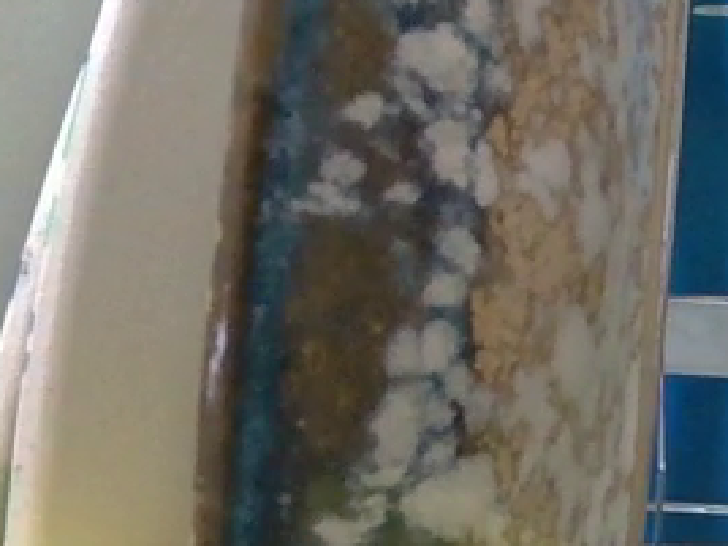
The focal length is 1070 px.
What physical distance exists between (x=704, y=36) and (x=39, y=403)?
0.341 metres

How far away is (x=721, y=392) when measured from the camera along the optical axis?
46.1 cm

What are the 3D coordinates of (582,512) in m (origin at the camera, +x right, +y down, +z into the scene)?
(0.016, 0.017, 0.076)

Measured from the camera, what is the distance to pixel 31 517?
78mm

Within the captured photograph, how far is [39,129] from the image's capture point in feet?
0.330

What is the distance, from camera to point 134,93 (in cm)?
7.9

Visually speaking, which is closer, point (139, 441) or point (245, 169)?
point (245, 169)

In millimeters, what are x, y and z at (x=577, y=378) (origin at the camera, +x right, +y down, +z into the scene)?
(15, 7, 72)

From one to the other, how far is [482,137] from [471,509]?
2.2 cm

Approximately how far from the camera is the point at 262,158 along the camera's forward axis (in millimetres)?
52

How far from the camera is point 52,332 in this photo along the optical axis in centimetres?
7.7

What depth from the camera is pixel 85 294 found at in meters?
0.078

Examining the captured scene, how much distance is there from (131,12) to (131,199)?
0.014 m

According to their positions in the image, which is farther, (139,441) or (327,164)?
(139,441)

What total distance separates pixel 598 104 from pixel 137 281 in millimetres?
36

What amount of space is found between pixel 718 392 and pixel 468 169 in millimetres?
433

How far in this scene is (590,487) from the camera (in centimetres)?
7.7

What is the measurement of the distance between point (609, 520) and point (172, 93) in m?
0.047

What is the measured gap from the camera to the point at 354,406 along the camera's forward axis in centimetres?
5.5

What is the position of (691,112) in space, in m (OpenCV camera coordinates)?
(0.122, -0.060, 0.389)
